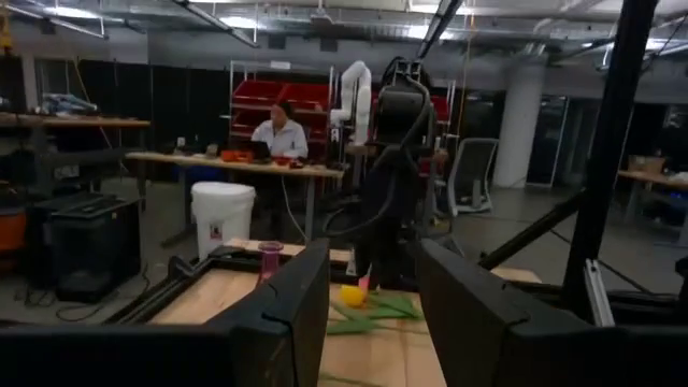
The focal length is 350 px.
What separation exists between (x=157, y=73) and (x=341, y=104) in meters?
2.637

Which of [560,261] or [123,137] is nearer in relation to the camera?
[560,261]

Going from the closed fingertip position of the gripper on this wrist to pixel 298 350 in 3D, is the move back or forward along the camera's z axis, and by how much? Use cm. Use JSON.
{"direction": "back", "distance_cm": 4.8}

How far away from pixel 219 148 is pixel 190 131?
931 mm

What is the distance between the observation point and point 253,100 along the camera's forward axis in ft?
12.235

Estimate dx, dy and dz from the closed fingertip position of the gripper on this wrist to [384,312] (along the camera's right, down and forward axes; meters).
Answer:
(0.056, 0.183, 0.497)

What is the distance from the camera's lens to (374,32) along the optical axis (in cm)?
446.9

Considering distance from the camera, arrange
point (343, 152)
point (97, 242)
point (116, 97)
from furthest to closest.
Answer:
1. point (116, 97)
2. point (343, 152)
3. point (97, 242)

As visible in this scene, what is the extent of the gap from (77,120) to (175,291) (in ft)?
10.888

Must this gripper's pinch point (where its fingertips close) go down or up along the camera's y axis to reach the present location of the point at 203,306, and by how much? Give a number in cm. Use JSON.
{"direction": "down", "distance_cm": 16.7}

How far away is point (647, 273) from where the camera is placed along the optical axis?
2997mm

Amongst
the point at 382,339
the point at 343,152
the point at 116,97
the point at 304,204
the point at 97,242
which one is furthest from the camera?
the point at 116,97

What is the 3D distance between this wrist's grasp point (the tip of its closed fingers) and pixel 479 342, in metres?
0.046

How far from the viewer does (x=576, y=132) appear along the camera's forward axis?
472.9cm

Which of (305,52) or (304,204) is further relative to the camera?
(305,52)

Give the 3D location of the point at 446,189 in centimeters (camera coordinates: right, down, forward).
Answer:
(87.9, -6.1, 304.8)

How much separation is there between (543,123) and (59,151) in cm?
562.5

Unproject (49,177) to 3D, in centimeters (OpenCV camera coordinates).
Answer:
(-249.9, -15.8, 290.2)

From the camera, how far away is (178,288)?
0.616 metres

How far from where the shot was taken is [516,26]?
4.205 meters

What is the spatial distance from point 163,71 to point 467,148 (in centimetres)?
344.1

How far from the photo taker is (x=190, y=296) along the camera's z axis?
0.612 m

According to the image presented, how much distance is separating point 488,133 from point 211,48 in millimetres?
3850

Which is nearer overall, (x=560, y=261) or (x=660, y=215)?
(x=560, y=261)

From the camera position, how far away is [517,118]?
466.2 centimetres

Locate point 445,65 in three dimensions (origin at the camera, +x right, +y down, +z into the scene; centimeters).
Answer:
(128.9, -170.9, 449.9)

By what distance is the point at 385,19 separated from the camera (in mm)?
4335
